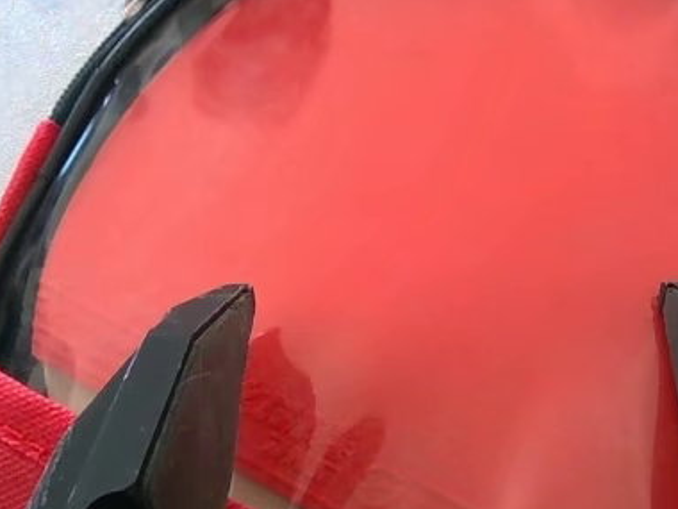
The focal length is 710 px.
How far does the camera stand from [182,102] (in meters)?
0.16

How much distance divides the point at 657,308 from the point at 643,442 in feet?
0.08

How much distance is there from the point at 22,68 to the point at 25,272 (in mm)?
75

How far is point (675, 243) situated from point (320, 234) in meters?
0.07

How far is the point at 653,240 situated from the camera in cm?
13.6

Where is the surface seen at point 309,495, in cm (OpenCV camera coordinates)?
(-0.5, 4.4, 12.7)

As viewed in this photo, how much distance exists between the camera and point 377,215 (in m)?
0.15

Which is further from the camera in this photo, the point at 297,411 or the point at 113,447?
the point at 297,411

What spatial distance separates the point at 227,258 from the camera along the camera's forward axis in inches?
5.76

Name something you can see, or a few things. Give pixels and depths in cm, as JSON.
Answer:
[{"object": "round red paddle", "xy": [464, 199], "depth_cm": 14.6}]

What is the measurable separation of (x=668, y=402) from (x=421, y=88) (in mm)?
85

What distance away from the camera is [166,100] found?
6.42 inches

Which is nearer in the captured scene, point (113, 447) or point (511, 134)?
point (113, 447)

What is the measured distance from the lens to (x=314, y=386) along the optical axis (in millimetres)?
134

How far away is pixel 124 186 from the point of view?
0.509 ft

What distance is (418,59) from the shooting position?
0.536 feet

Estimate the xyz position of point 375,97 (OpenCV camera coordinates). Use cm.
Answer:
(0.9, -3.6, 16.1)

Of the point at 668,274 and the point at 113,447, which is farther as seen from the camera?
the point at 668,274
